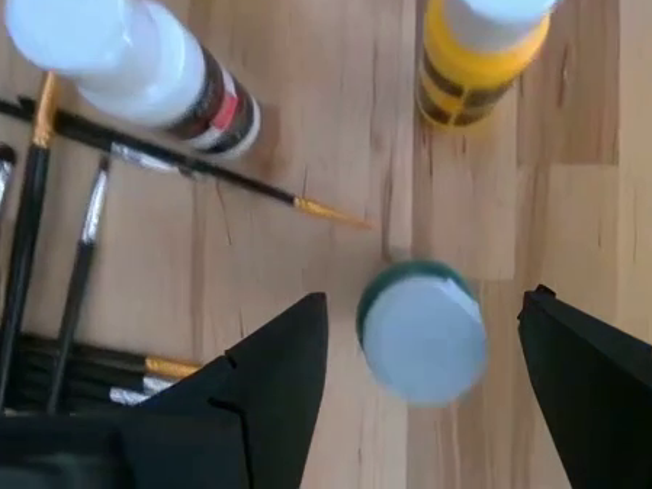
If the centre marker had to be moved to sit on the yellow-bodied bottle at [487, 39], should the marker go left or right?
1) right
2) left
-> 1)
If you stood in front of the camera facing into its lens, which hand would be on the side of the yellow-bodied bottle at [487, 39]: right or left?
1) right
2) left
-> 2)
